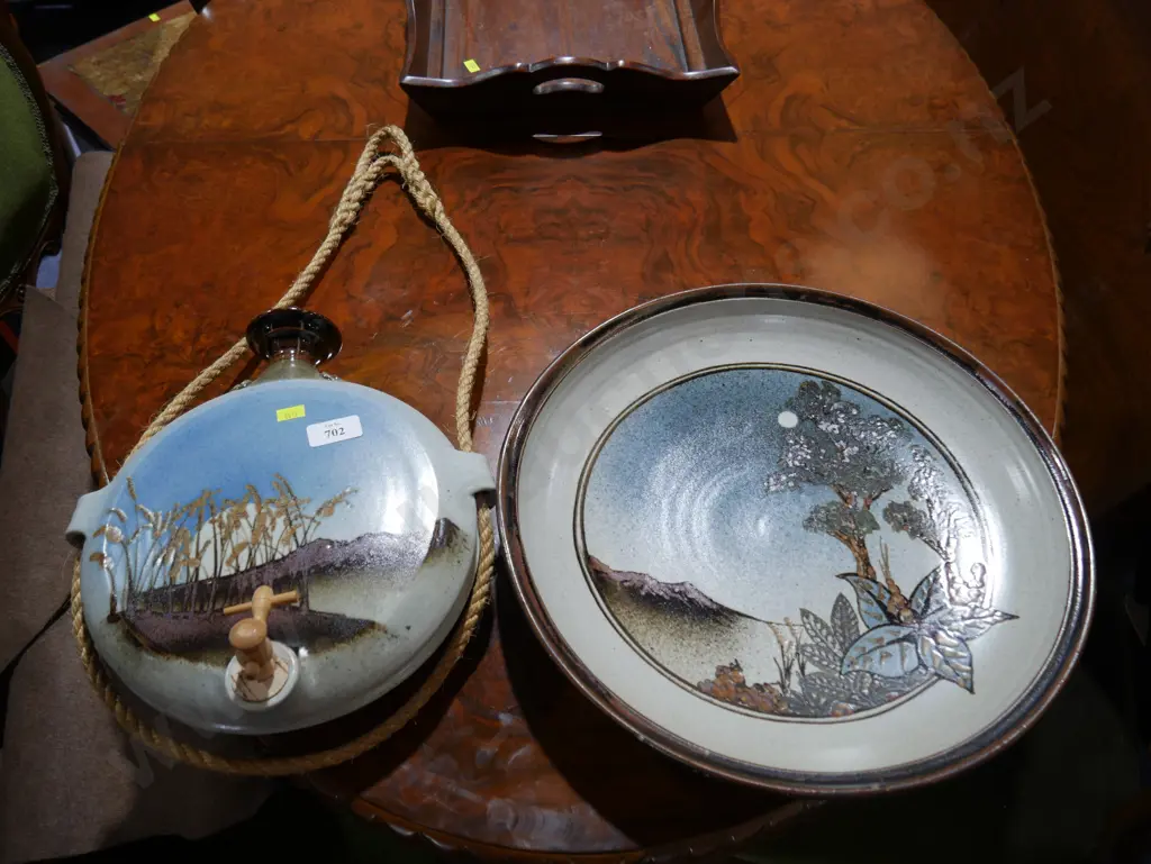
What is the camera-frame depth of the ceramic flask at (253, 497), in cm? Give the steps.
Edges: (421, 411), (139, 698)
Actual size parallel to the image plane: about 29.3 cm
Size in pixels = sqrt((421 - 139)^2 + (698 - 411)^2) = 402 px
Focal length: about 930 px
Distance from the camera = focal length * actual size / size in pixels = 930 * 29.3 / 402 = 67.8 cm
